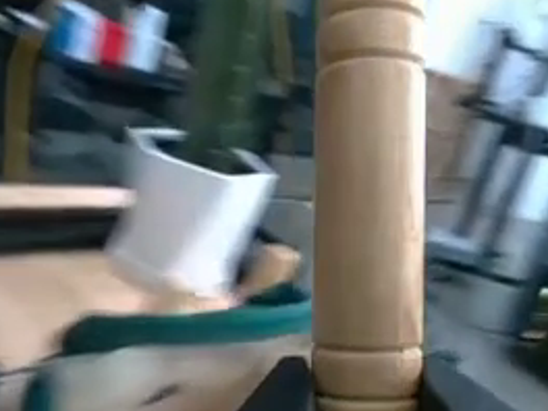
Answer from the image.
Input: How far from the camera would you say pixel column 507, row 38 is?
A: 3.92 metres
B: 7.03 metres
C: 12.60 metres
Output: A: 3.92 metres
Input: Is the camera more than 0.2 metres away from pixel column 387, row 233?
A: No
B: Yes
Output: A: No
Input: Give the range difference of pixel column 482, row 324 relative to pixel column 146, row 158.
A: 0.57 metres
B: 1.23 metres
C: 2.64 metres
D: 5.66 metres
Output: C: 2.64 metres
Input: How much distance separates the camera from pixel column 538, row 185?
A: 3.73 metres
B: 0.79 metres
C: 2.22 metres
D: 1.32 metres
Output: A: 3.73 metres
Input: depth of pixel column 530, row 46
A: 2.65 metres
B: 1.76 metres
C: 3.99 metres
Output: C: 3.99 metres
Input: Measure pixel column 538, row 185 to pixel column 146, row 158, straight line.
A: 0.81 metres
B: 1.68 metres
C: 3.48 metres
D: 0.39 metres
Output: C: 3.48 metres
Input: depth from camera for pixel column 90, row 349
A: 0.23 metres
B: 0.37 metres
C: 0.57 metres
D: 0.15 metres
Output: A: 0.23 metres
